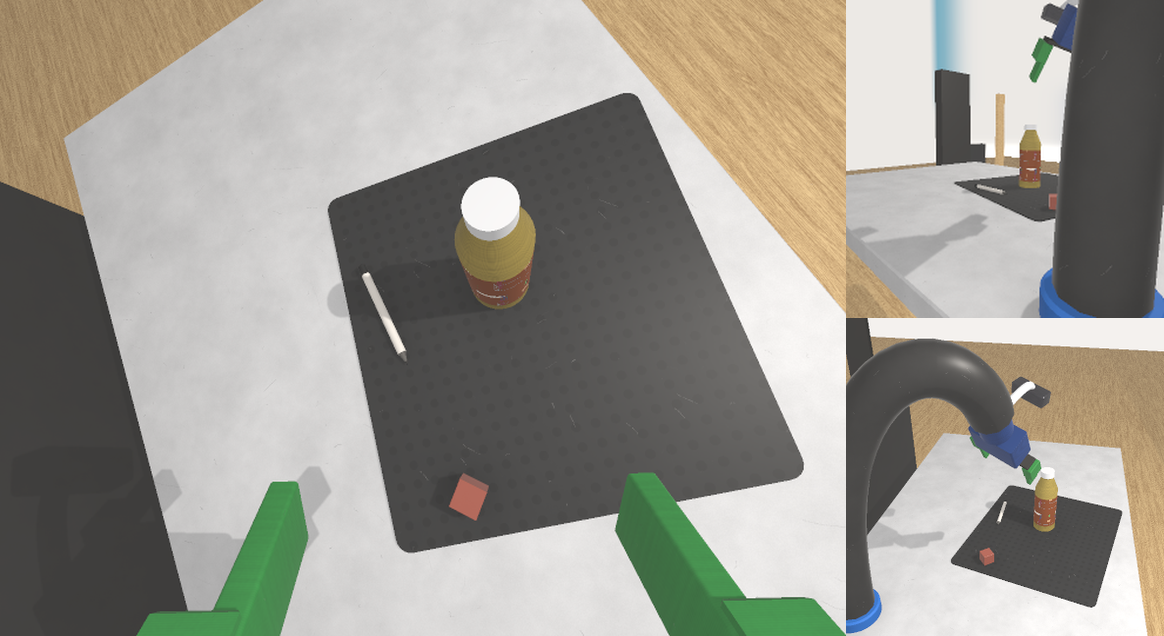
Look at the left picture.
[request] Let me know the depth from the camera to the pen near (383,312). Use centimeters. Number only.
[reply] 35.4
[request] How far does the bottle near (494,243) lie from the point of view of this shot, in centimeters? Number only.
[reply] 21.7
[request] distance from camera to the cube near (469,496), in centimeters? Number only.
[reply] 29.6
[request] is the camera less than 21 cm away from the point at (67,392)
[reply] No
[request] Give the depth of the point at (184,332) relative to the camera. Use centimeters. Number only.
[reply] 41.0
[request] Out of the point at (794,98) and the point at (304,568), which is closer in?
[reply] point at (304,568)
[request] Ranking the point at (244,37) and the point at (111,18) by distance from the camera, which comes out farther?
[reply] point at (111,18)
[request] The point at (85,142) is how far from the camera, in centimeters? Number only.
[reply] 49.7
